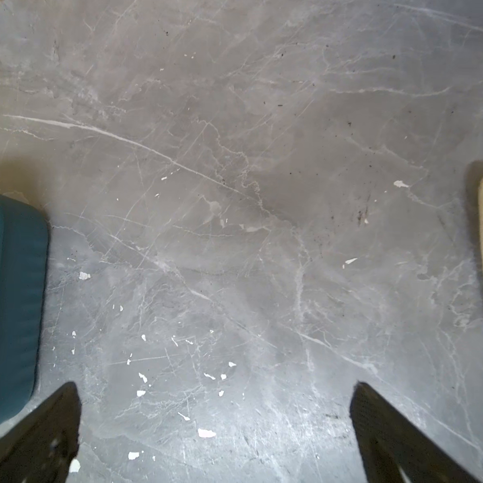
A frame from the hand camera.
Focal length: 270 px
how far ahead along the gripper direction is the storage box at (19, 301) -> Approx. 6.2 inches
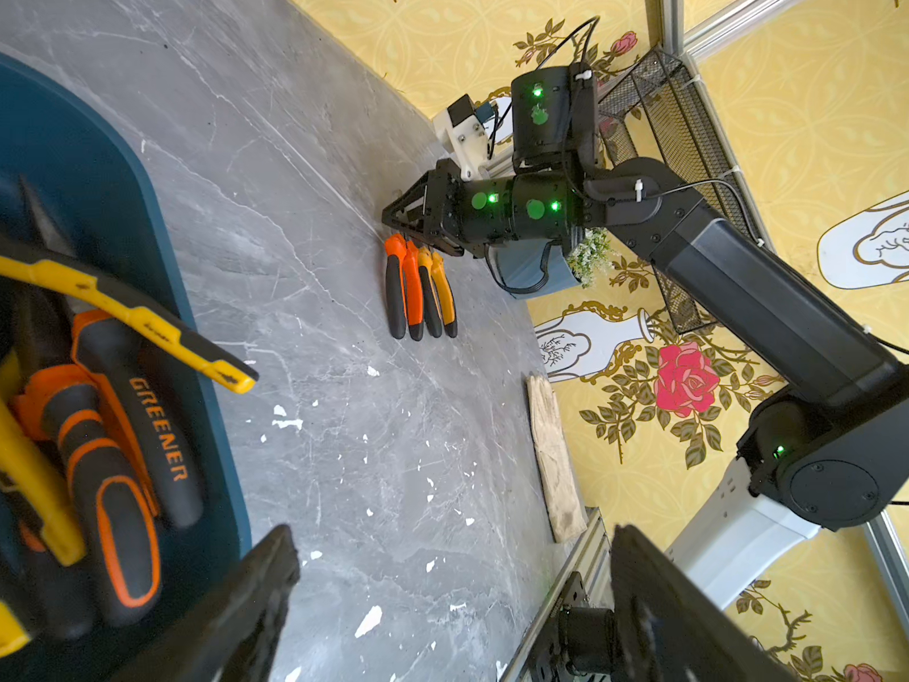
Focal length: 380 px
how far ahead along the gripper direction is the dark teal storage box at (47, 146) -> Approx. 5.0 inches
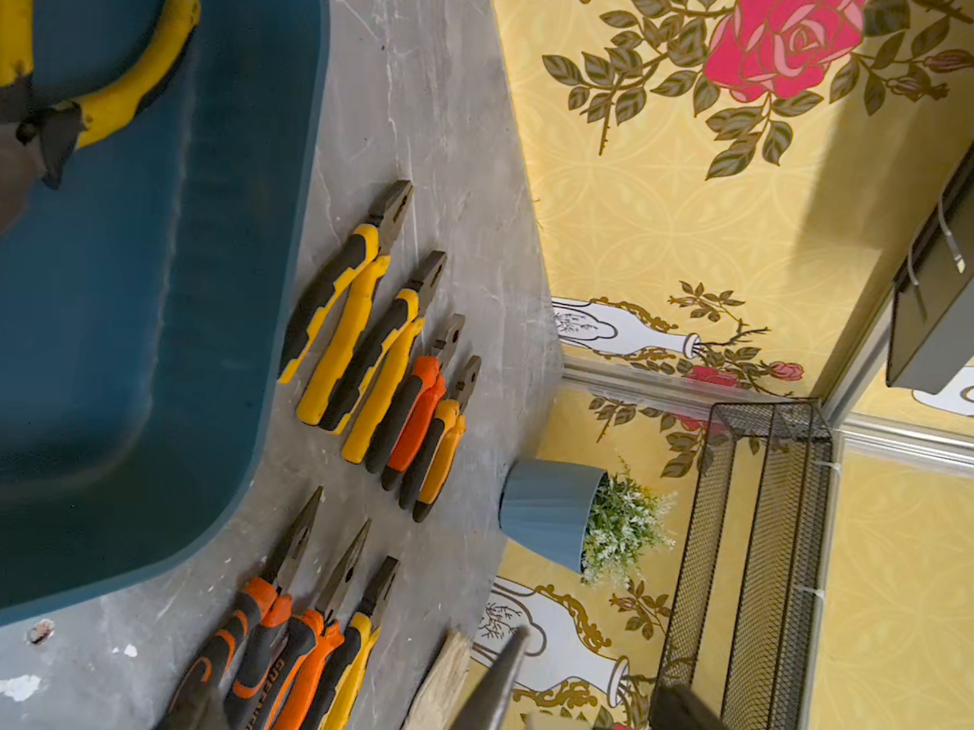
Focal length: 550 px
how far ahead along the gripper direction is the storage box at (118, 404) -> Approx. 6.0 inches
